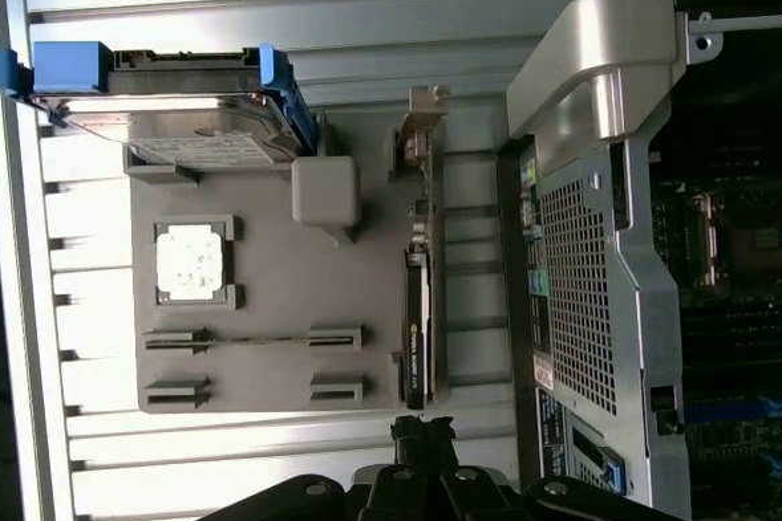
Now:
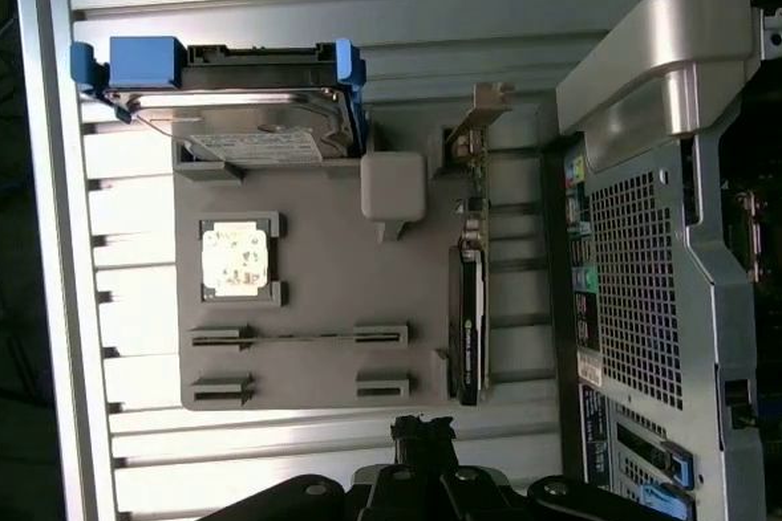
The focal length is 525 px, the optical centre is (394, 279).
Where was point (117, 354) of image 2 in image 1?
[76, 357]
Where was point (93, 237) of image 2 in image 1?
[51, 240]
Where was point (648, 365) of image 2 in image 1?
[589, 370]
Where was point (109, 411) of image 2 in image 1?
[67, 414]
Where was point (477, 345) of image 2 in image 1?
[423, 349]
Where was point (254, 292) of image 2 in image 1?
[208, 295]
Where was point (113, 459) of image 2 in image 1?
[71, 462]
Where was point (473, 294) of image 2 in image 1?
[418, 298]
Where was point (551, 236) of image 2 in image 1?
[506, 239]
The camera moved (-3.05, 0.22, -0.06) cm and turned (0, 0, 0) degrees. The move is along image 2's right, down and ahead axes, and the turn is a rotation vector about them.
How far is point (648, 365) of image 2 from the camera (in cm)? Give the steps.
Same point in image 1: (589, 370)
Lens distortion: small
Without the rotation = (589, 370) rotated by (0, 0, 0) degrees = (589, 370)
Parallax in x = 589 - 648 = -59 px
Pixels from centre = 589 - 394 = 195 px
Depth = (focal length * move right - pixels from centre * move ahead) / parallax = (525 * (-3.05) - 195 * (-0.06)) / (-59) = (-1601.25 - (-11.7)) / (-59) = -1589.55 / (-59) = 26.9 cm
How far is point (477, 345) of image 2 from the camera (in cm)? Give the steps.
Same point in image 1: (423, 349)
Lens distortion: small
Without the rotation = (423, 349) rotated by (0, 0, 0) degrees = (423, 349)
Parallax in x = 423 - 477 = -54 px
Pixels from centre = 423 - 394 = 29 px
Depth = (focal length * move right - pixels from centre * move ahead) / parallax = (525 * (-3.05) - 29 * (-0.06)) / (-54) = (-1601.25 - (-1.74)) / (-54) = -1599.51 / (-54) = 29.6 cm
